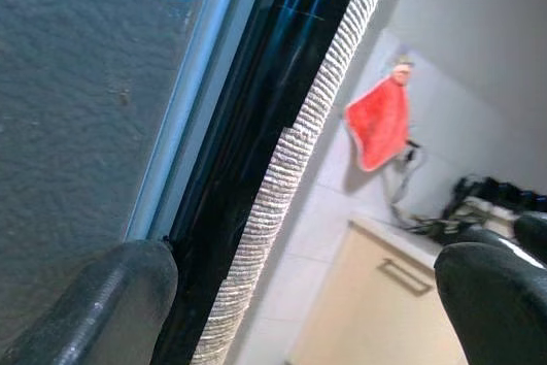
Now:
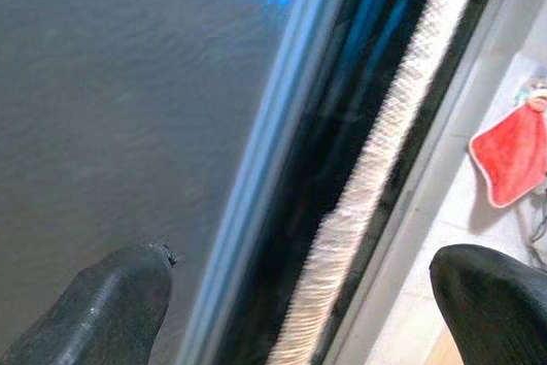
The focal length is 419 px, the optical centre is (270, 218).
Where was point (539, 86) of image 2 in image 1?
[401, 61]
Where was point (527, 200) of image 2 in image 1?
[390, 165]
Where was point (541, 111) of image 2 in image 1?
[402, 85]
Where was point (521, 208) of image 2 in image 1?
[385, 173]
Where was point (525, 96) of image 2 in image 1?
[390, 70]
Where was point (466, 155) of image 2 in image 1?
[340, 122]
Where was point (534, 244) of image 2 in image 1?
[395, 205]
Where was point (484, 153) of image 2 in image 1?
[356, 121]
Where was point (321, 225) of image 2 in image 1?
moved
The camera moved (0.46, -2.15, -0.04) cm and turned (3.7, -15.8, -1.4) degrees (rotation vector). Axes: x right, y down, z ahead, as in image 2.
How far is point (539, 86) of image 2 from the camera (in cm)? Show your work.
Match in image 1: (401, 61)
Lens distortion: small
Without the rotation = (401, 61) rotated by (-3.7, 15.8, 1.4) degrees = (543, 77)
Parallax in y = 77 − 86 = -9 px, too small to triangulate
Depth ≈ 105.6 cm
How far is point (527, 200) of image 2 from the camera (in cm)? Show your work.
Match in image 1: (390, 165)
Lens distortion: small
Without the rotation = (390, 165) rotated by (-3.7, 15.8, 1.4) degrees = (529, 192)
Parallax in y = 192 − 200 = -8 px, too small to triangulate
Depth ≈ 115.8 cm
